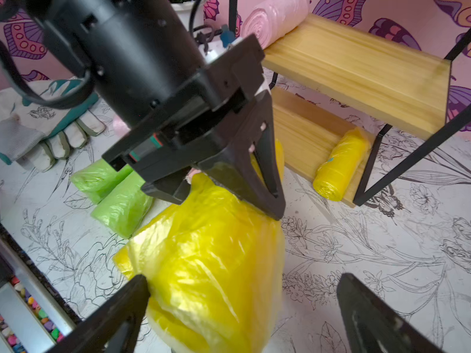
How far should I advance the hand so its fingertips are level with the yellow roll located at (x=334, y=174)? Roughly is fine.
24 cm from the fingertips.
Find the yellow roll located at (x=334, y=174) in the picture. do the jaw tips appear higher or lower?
The jaw tips are lower in the picture.
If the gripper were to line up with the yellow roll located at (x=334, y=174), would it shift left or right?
For the yellow roll located at (x=334, y=174), it's right.
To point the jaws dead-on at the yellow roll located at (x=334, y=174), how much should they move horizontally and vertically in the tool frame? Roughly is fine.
You'd move 15 cm right and 6 cm down.
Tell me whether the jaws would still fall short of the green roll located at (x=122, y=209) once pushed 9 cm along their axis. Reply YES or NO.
YES
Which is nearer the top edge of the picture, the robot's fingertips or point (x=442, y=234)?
Point (x=442, y=234) is closer to the top edge than the robot's fingertips.
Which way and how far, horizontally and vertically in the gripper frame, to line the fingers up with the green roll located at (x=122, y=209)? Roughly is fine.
Shift 17 cm left and 8 cm down.
